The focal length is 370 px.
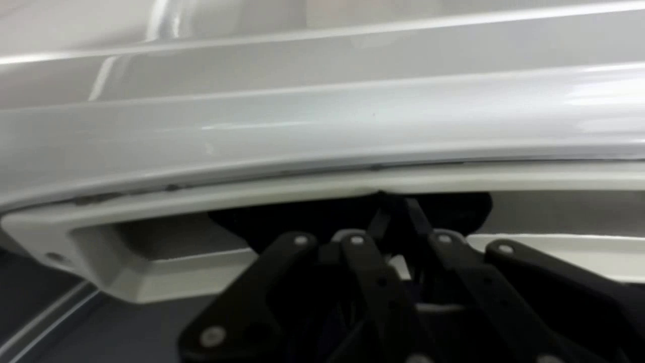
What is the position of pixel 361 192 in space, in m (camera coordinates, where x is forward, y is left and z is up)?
(0.175, -0.017, -0.004)

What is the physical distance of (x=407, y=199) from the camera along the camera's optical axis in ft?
0.546

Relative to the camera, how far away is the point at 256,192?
17.3 cm

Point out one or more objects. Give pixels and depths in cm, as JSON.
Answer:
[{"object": "sock", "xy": [292, 217], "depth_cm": 19.0}]

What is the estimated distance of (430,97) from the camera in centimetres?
16.7

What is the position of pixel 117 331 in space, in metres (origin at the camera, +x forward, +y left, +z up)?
(0.295, 0.166, -0.119)

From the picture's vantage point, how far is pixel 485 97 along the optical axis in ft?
0.538

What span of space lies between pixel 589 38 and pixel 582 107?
0.163 ft

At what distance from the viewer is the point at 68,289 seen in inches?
11.17

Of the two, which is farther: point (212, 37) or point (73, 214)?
point (212, 37)

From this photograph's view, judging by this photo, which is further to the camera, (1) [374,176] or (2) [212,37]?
(2) [212,37]

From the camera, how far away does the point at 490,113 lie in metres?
0.163

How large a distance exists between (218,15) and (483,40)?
0.566 ft

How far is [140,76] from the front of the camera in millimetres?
199

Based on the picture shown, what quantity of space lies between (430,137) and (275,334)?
112mm

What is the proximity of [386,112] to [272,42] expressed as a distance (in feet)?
0.294

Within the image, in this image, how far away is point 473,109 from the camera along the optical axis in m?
0.164

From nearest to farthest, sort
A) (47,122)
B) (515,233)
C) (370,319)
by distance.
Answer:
(370,319) < (47,122) < (515,233)
